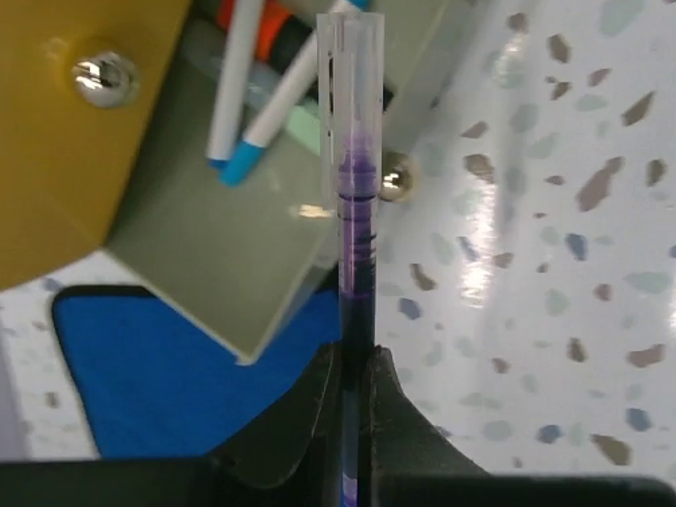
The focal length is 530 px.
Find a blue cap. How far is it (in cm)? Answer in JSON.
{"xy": [246, 155], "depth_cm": 27.1}
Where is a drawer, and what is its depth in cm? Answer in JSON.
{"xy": [40, 162], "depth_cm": 18.6}
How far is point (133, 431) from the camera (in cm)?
44.4
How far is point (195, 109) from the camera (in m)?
0.286
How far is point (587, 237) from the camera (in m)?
0.274
